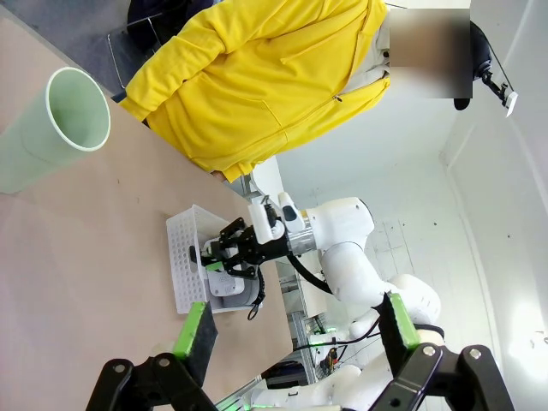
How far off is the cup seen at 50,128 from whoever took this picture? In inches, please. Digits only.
7.9
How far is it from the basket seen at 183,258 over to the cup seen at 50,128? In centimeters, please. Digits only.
40.3
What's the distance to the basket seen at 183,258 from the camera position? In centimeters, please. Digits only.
57.4
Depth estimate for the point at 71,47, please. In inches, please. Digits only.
57.3
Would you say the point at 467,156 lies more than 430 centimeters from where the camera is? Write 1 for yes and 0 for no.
0
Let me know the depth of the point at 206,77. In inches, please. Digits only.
26.1
